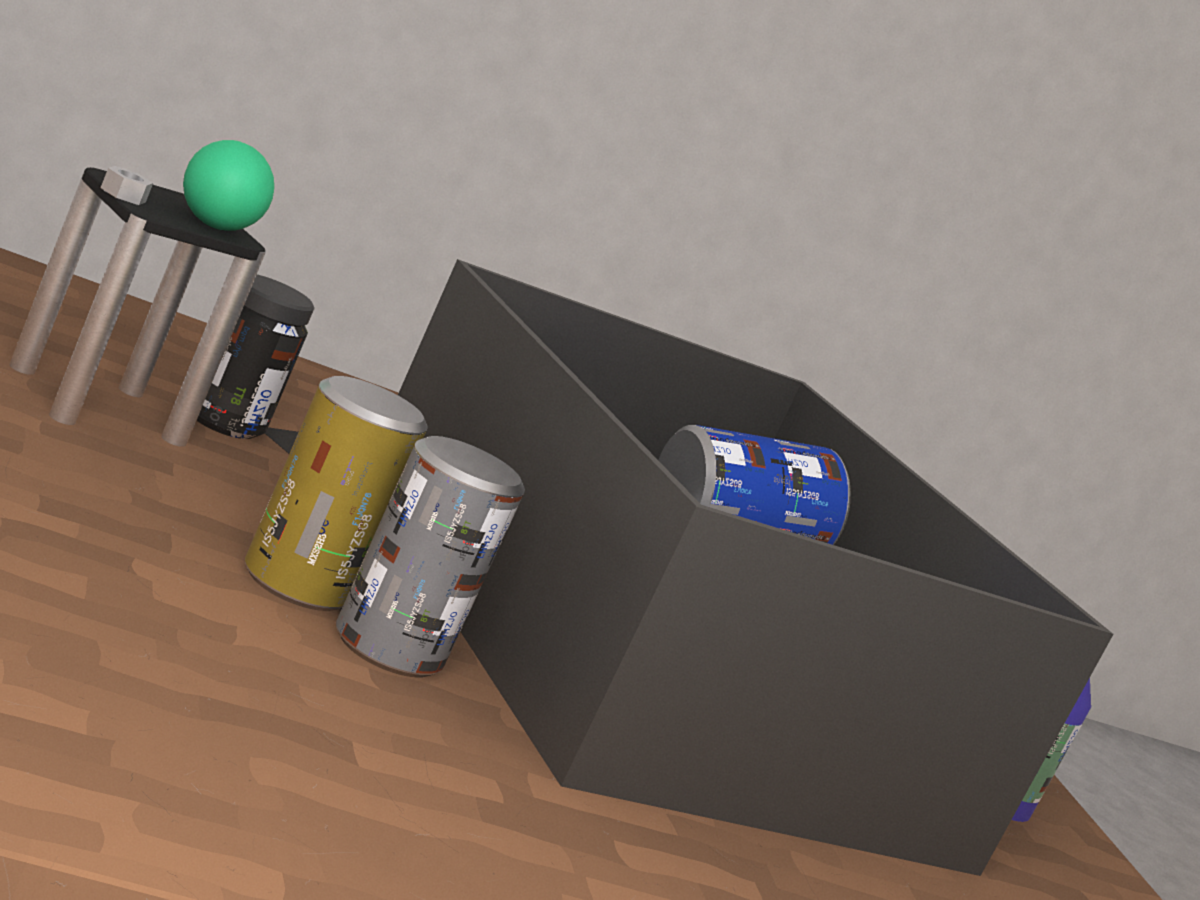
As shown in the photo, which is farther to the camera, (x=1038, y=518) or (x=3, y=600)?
(x=1038, y=518)

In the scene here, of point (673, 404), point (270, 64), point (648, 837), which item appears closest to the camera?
point (648, 837)

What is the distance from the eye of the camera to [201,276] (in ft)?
12.260

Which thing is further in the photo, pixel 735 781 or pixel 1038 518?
pixel 1038 518

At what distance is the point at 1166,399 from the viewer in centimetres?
458.2

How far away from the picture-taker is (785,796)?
1127 millimetres

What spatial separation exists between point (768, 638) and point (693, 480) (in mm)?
205

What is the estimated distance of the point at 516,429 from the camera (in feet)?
4.000

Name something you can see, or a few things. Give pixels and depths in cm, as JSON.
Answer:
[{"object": "can", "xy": [429, 556], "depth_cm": 108.7}, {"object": "nut", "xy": [126, 185], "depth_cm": 123.0}]

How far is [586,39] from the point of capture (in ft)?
12.473

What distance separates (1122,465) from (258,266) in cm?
363.2

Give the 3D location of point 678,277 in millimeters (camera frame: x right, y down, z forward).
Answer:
(159, -349, 4059)

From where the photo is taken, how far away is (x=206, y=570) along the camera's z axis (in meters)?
1.129

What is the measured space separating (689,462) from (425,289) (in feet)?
8.763

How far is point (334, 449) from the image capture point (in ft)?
3.651

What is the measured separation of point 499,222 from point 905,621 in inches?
112.38

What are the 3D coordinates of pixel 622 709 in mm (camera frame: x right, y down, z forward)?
(12, 137, 1059)

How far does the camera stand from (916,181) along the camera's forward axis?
4.151 metres
